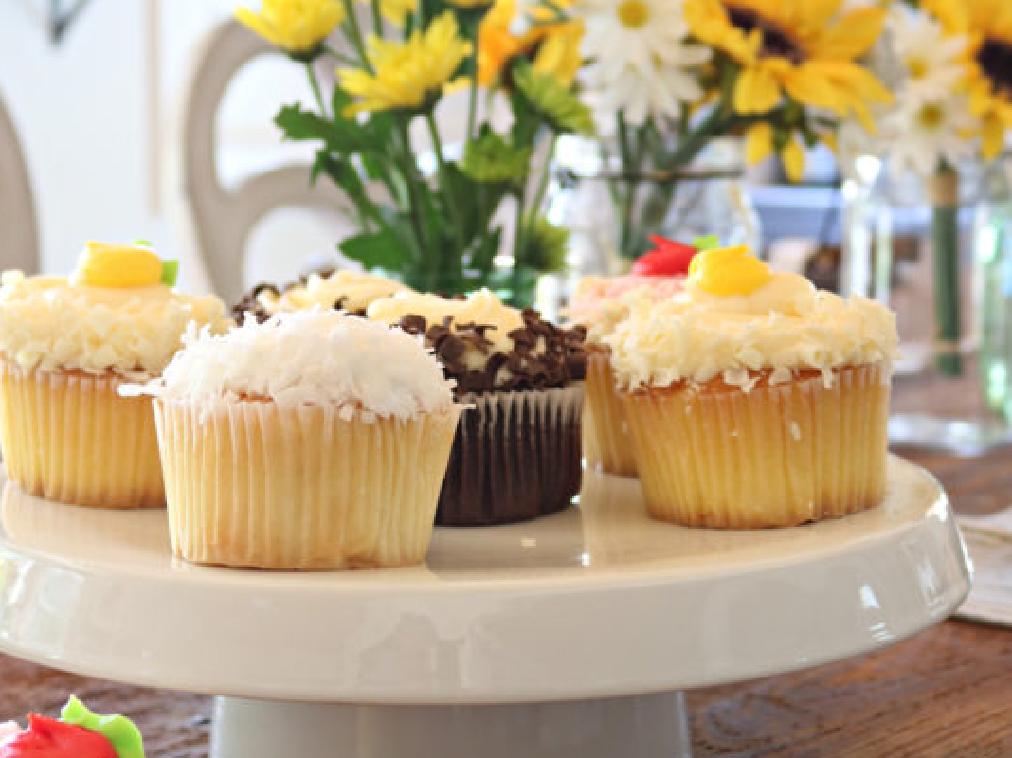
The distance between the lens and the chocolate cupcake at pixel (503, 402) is 79 cm.
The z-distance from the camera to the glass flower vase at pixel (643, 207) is 111 cm.
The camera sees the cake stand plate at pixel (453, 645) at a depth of 68 cm.
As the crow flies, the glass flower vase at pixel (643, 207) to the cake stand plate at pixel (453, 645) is 45 cm.
